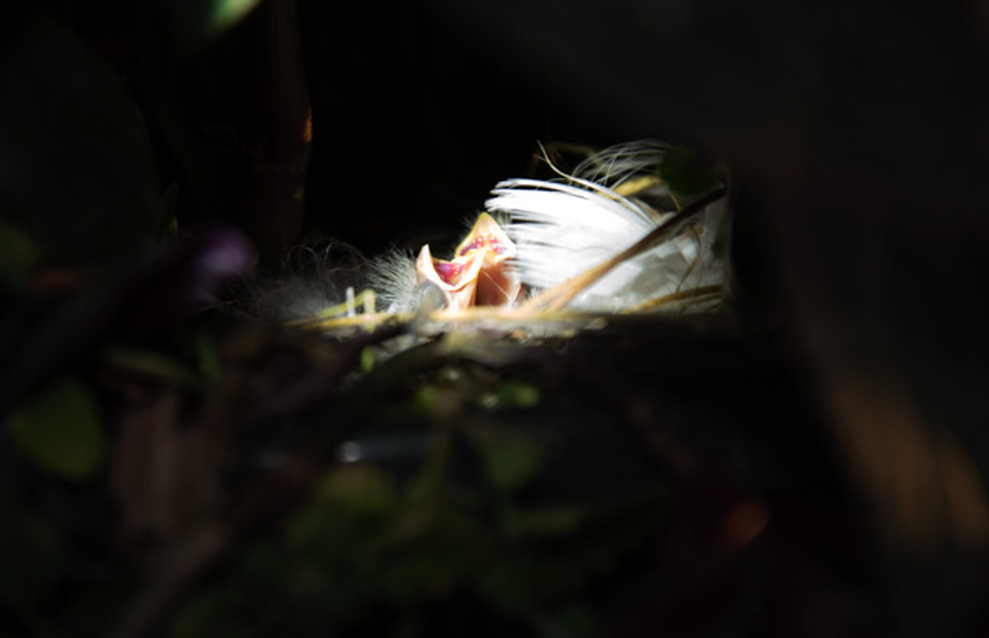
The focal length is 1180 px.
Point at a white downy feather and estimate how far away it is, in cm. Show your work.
Position in the image: (605, 233)
Edges: (487, 203), (722, 262)
Apparent size = √((722 − 487)² + (262 − 203)²) = 242 px
True size ≈ 4.2 cm
Distance = focal length × true size ÷ apparent size = 1180 × 4.2 ÷ 242 = 20.5 cm
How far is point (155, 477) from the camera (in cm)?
11.6
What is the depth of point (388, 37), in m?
0.23
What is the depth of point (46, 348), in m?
0.12
